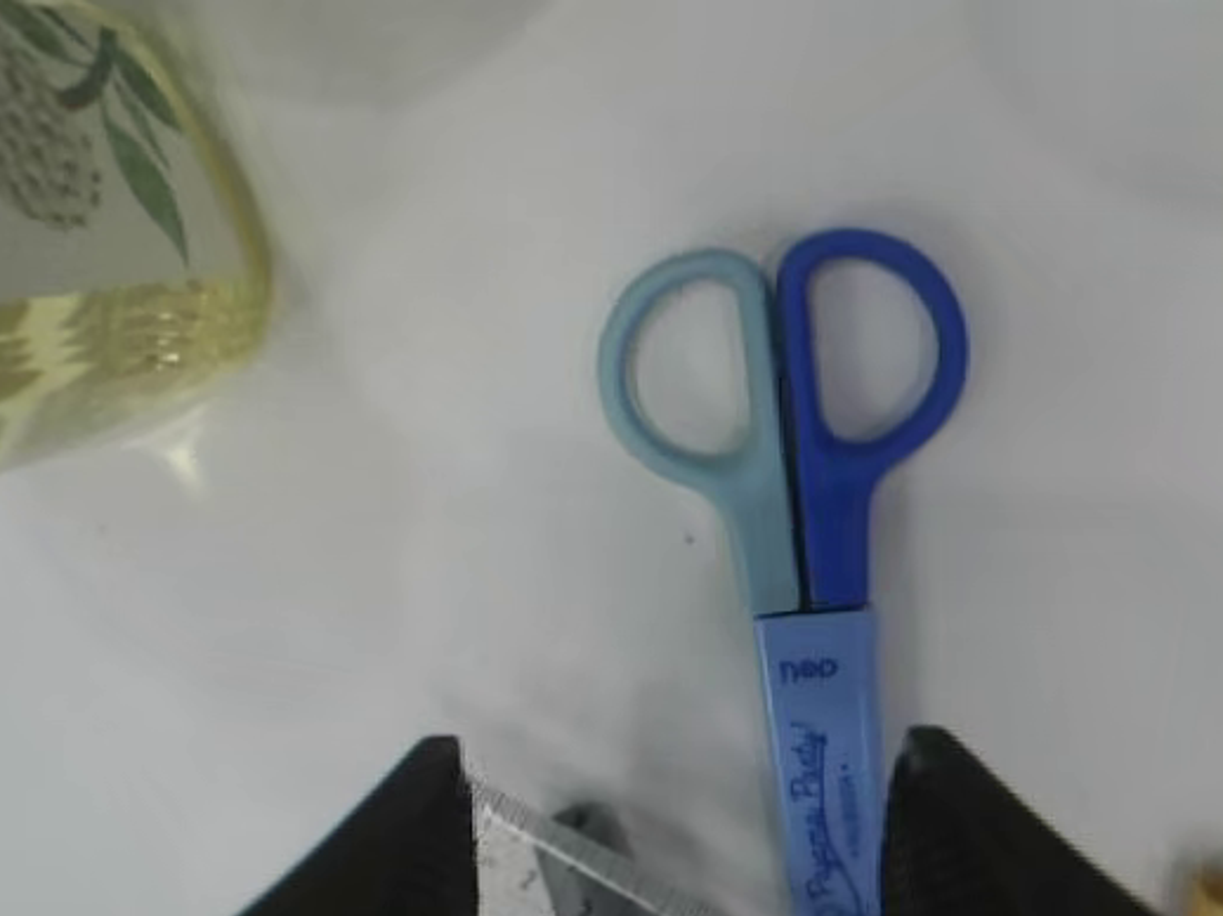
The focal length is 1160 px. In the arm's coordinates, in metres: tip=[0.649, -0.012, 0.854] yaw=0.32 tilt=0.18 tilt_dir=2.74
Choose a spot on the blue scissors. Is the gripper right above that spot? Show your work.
Blue scissors: at (799, 534)
Going straight down, the gripper lands at: (719, 566)
Offset right in the image ≈ 0.012 m
Offset up in the image ≈ 0.007 m
Image right, in the arm's axes = (cos(yaw), sin(yaw)) = (cos(0.32), sin(0.32)) = (0.949, 0.315)
Image up, in the arm's axes = (-sin(yaw), cos(yaw)) = (-0.315, 0.949)
Move = offset right * image right + offset up * image up = 0.012 * (0.949, 0.315) + 0.007 * (-0.315, 0.949) = (0.009, 0.010) m
Target = tip + move = (0.649, -0.012) + (0.009, 0.010) = (0.658, -0.002) m
Distance to move = sqrt(0.009^2 + 0.010^2) = 0.013 m
Lined up (within 0.02 m)? 0.013 < 0.02, so yes
